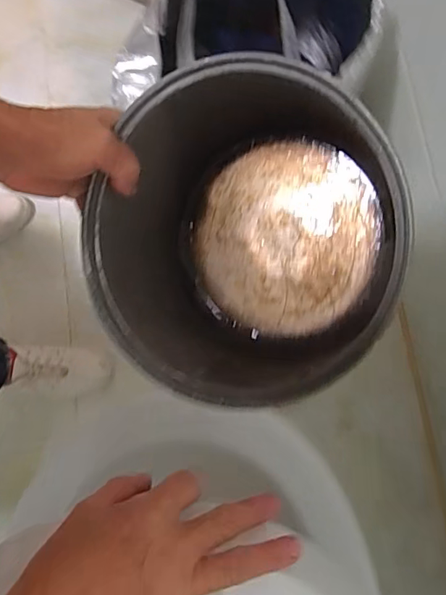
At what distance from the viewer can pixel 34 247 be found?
93.7cm

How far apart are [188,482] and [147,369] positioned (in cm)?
7.7

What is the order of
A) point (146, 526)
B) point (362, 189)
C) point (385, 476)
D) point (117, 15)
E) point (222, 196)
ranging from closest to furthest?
point (146, 526) → point (362, 189) → point (222, 196) → point (385, 476) → point (117, 15)

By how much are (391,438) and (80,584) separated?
655 millimetres

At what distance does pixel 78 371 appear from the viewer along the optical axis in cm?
85.2

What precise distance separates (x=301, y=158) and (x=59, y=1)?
2.727 ft

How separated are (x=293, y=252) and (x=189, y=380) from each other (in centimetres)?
13.4

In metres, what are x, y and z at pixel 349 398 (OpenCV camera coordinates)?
(0.218, 0.167, 0.870)

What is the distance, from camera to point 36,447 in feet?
3.014

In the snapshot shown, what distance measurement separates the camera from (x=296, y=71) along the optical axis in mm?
267

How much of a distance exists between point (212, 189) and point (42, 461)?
694 millimetres

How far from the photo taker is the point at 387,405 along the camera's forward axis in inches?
33.36

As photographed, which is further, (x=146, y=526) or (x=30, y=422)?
(x=30, y=422)

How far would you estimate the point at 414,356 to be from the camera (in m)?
0.843

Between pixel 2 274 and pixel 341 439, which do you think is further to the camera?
pixel 2 274

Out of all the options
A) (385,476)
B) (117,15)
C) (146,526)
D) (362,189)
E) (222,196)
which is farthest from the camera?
(117,15)

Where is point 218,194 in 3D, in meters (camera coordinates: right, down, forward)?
(-0.003, -0.087, 0.405)

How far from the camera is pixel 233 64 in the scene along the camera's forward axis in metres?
0.283

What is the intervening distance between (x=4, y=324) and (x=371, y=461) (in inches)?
26.94

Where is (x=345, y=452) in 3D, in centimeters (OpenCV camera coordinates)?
(20.0, 24.5, 83.6)

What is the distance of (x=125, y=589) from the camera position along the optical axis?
10.97 inches

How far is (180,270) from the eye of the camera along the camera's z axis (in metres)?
0.417

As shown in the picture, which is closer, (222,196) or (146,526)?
(146,526)
